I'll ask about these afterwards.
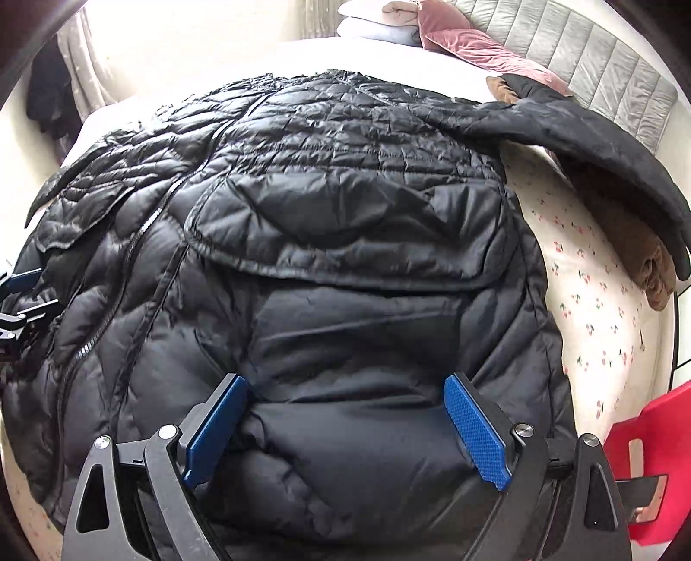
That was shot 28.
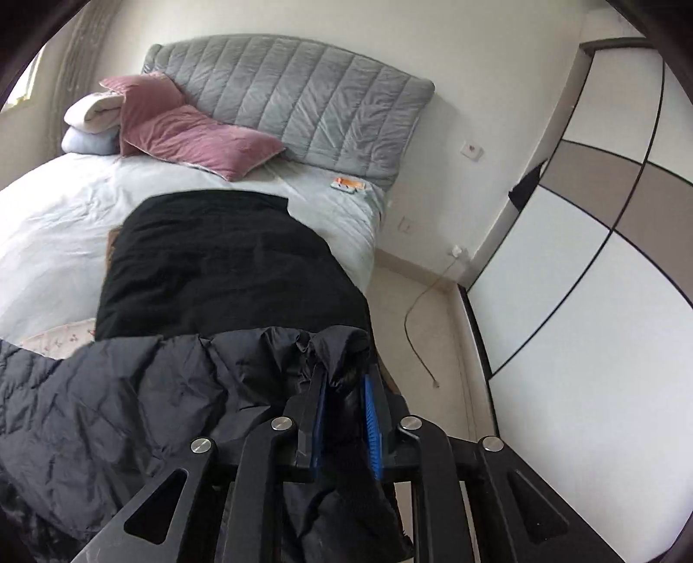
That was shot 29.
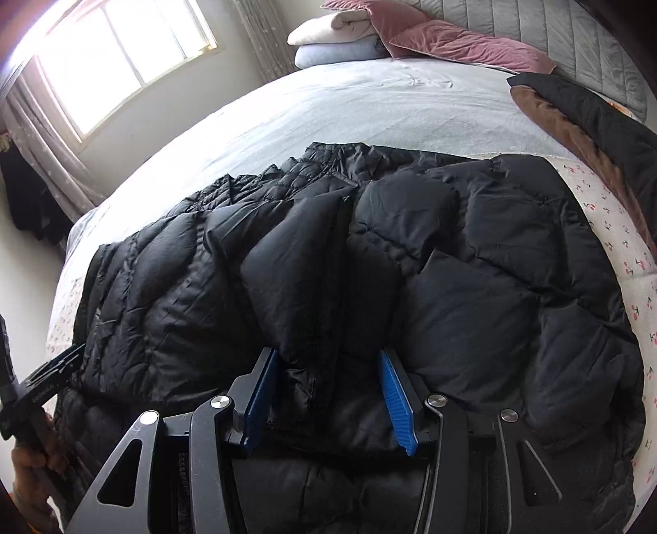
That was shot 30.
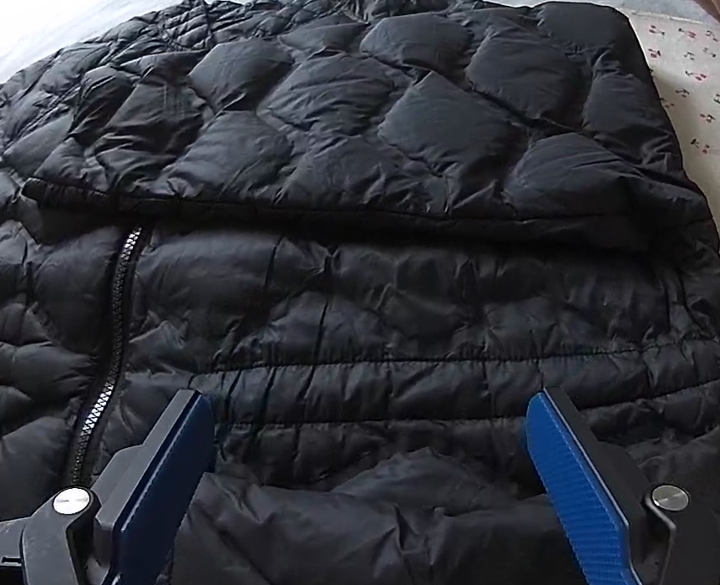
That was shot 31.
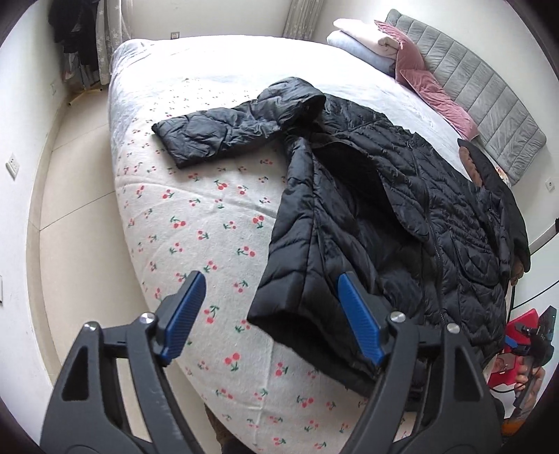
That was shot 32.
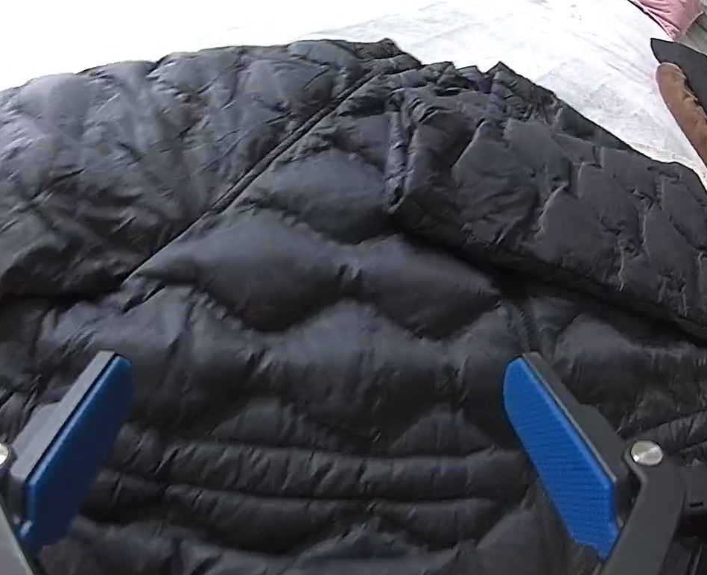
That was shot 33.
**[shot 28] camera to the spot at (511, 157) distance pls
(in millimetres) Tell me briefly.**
About 266 mm.

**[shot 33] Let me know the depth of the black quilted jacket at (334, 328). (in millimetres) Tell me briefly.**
Depth: 232 mm.

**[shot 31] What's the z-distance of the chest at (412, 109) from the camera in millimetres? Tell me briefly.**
Its depth is about 254 mm.

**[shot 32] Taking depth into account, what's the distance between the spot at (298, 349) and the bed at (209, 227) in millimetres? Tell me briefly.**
That's roughly 146 mm.

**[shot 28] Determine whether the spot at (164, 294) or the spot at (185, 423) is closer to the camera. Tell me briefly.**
The spot at (185, 423) is closer to the camera.

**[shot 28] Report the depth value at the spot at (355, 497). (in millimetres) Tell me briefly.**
Somewhere near 95 mm.

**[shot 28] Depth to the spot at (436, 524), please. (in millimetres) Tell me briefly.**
I'd say 88 mm.

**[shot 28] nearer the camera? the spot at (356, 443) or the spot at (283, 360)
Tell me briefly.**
Looks like the spot at (356, 443).

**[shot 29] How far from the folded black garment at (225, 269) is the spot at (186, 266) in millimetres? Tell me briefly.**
They're about 53 mm apart.

